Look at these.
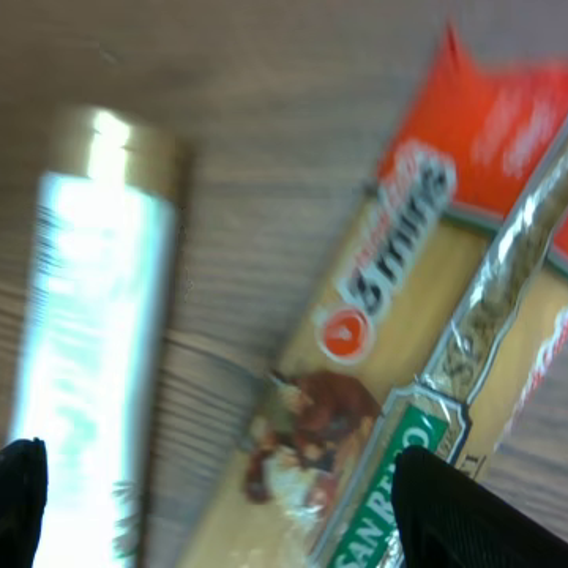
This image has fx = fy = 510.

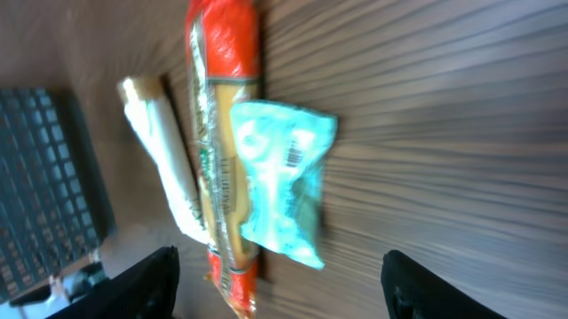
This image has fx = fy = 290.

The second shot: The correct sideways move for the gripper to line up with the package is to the left.
